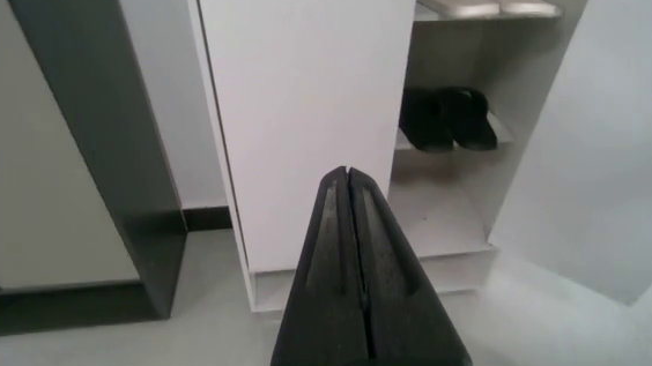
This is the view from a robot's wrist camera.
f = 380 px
### Need depth of the surface at <501, 27> from the camera. Answer in a sentence.
The surface at <501, 27> appears at a camera distance of 653 millimetres.

### Answer this for the image: the surface at <56, 83> closer to the camera than the surface at <69, 337>?
Yes

### I'm wondering how far the surface at <56, 83> is from the surface at <69, 337>. Answer in a sentence.
The distance from the surface at <69, 337> to the surface at <56, 83> is 513 millimetres.

### is the surface at <22, 111> nearer to camera compared to the surface at <142, 105>
Yes

### is the camera less than 1000 millimetres away from the surface at <116, 313>
Yes

### Estimate the camera's range to the surface at <258, 288>. Answer in a sentence.
The z-distance from the camera to the surface at <258, 288> is 751 millimetres.

